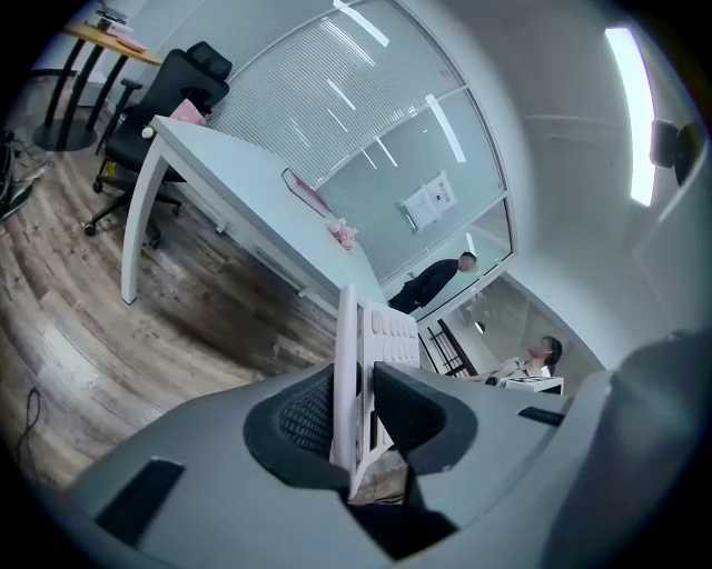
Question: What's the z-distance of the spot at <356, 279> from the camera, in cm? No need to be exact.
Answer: 65 centimeters

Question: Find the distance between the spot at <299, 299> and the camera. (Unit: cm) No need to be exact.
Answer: 158 centimeters

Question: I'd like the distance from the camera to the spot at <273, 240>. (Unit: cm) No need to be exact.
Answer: 37 centimeters

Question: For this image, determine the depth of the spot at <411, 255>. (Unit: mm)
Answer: 1650 millimeters

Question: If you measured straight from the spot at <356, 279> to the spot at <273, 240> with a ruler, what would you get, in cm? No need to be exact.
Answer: 35 centimeters

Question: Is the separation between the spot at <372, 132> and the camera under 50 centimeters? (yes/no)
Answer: no

